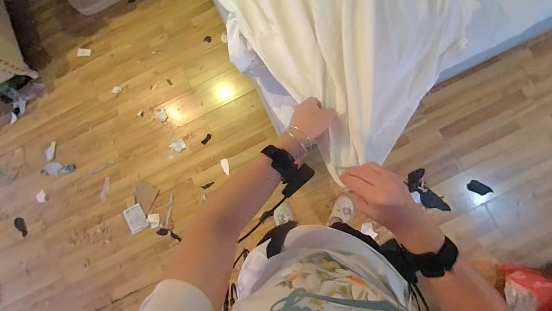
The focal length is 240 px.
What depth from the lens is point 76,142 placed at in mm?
1571

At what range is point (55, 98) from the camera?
167.8 cm

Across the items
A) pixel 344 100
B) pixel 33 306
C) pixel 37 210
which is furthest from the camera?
pixel 37 210

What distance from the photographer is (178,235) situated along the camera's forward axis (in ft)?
4.88

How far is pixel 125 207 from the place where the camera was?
4.804 feet

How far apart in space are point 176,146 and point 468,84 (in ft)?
6.03

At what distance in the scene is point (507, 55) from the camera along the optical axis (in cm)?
140.4

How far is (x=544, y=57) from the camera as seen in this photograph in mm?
1397

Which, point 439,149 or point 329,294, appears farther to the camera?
point 439,149

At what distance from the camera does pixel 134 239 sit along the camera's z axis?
142.6 cm

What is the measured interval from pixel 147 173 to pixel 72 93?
0.83 m

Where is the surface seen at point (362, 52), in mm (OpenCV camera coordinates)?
(198, -235, 546)

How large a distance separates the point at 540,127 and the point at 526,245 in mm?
673

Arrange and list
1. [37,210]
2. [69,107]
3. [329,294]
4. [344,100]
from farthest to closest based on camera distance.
1. [69,107]
2. [37,210]
3. [344,100]
4. [329,294]

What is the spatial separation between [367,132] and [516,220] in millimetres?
1495

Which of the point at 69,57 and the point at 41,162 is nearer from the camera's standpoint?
the point at 41,162

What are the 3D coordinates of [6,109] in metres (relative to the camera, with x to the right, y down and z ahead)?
(-1.795, -0.305, 1.597)

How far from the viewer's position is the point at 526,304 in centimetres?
115.8

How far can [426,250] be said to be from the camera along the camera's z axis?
0.35m

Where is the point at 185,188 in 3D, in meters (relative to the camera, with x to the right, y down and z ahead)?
(-0.564, 0.205, 1.494)

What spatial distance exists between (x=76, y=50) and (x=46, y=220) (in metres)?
1.18

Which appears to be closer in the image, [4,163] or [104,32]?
[4,163]

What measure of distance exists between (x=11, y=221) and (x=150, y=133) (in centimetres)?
90.2
